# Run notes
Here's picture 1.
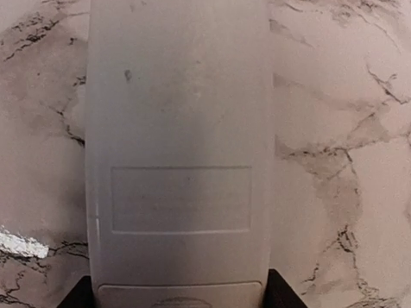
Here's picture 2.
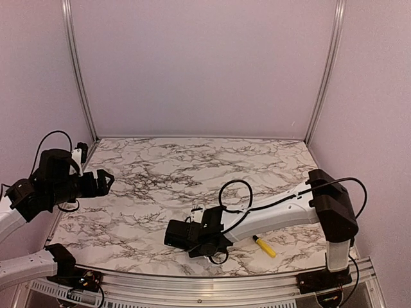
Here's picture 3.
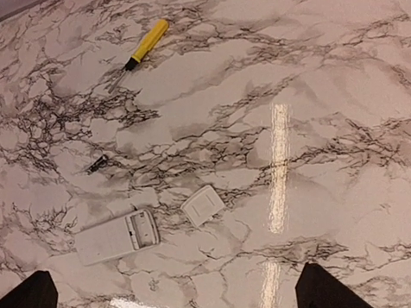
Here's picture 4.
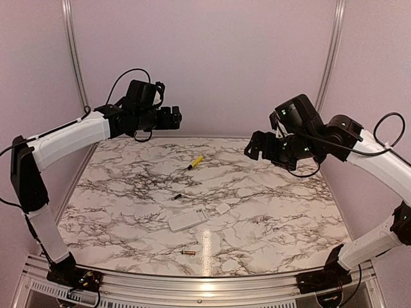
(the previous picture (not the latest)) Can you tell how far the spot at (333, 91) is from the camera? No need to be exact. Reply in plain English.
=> I'd estimate 356 mm.
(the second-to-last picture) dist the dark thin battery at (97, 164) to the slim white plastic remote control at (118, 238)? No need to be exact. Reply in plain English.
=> Roughly 119 mm in a straight line.
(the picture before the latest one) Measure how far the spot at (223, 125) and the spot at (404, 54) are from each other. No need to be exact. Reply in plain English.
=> approx 277 mm
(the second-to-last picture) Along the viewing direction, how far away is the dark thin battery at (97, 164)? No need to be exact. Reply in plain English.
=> Depth: 428 mm.
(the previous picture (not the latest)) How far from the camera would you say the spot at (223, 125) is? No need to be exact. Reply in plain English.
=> 391 mm from the camera.
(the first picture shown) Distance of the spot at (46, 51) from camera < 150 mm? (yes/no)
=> Yes.
